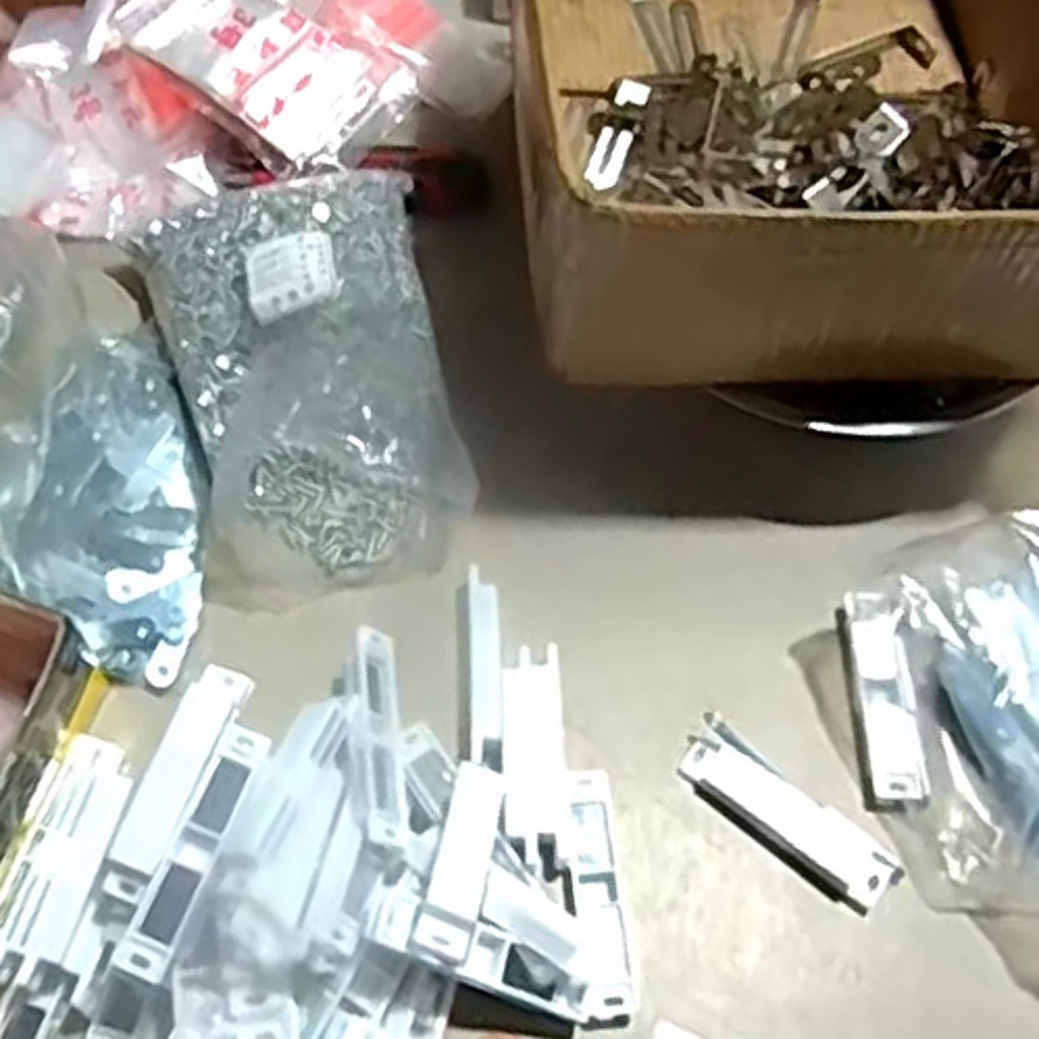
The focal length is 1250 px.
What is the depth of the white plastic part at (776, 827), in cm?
54.0
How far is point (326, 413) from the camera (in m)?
0.58
